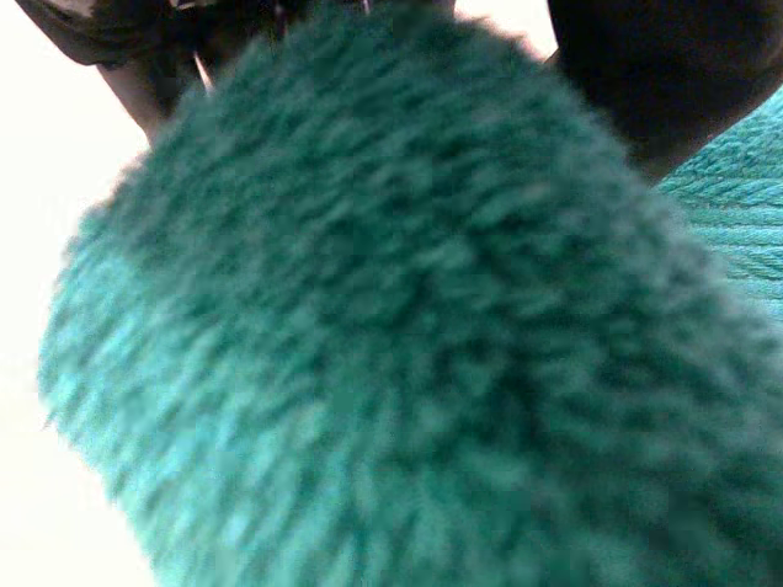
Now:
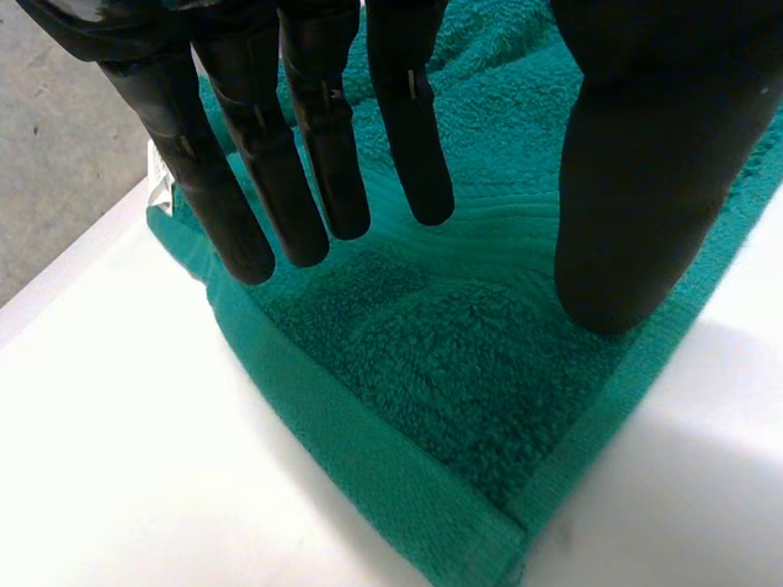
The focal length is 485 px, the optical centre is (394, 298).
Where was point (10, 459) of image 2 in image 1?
out of view
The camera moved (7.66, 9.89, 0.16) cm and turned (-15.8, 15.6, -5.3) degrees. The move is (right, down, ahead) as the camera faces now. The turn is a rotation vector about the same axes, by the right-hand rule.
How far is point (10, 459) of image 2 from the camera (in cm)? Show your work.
Match in image 1: out of view, so can't triangulate
Depth by eye ≈ 22.6 cm
